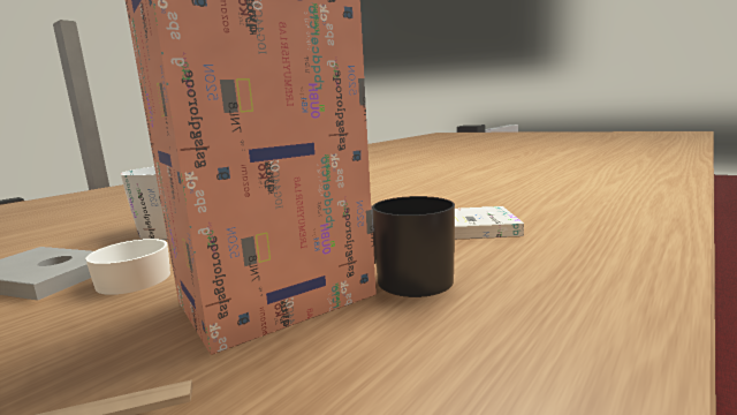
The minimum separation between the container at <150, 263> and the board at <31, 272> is 14 millimetres.
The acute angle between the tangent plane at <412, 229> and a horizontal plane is 90 deg.
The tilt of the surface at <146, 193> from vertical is 4 deg.
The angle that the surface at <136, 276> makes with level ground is 86 deg.
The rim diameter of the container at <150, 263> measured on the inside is 51 millimetres.
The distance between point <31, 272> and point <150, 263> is 97 millimetres.
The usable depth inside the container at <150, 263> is 18 millimetres.
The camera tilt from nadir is 76 deg.
